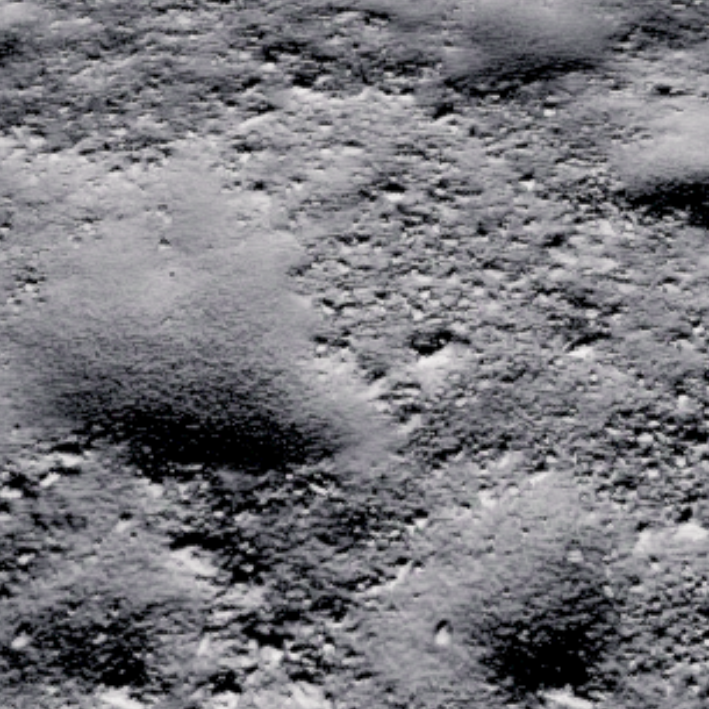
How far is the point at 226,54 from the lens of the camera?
3979mm

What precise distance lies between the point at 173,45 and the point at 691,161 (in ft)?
9.39

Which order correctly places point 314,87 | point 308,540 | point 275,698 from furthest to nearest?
point 314,87 > point 308,540 > point 275,698

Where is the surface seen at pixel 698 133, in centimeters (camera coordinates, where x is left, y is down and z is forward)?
(-169, -109, 346)

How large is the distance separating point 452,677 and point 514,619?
0.84 feet

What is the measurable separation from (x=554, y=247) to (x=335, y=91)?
1446mm

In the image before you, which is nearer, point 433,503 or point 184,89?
point 433,503

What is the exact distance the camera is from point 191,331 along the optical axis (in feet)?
10.1

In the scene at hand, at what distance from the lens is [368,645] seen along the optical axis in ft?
8.16

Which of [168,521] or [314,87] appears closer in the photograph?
[168,521]

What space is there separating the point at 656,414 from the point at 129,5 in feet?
12.3

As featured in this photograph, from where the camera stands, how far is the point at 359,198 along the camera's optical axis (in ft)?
11.1

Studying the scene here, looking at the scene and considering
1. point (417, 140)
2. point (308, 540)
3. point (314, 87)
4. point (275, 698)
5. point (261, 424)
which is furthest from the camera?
point (314, 87)

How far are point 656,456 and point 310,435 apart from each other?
1.24m

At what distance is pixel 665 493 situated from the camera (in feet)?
8.62

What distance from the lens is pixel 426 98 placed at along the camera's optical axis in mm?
3678

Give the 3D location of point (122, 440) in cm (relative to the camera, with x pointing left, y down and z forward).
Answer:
(85, 29, 287)

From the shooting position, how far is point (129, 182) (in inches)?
138

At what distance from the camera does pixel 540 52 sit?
150 inches

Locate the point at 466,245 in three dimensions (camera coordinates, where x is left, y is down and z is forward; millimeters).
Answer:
(-492, -494, 3214)

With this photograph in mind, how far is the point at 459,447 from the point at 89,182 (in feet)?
7.03

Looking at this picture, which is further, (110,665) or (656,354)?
(656,354)

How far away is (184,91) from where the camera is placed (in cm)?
382
